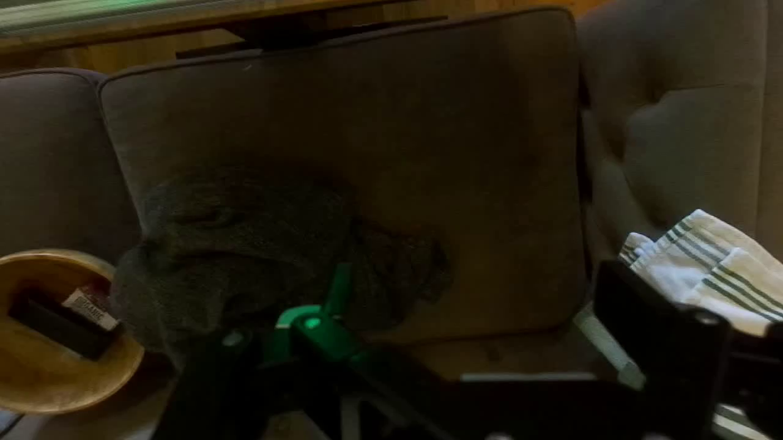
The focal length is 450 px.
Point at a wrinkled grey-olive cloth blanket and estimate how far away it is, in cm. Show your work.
Position in the image: (248, 239)
Endpoints: (112, 285), (382, 232)
Apparent size = √((382 - 112)² + (285 - 232)²) = 275 px
True size ≈ 41.6 cm
Distance = focal length · true size / apparent size = 450 · 41.6 / 275 = 68.1 cm
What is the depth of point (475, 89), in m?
0.73
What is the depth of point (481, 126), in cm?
74.3
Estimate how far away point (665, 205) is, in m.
0.59
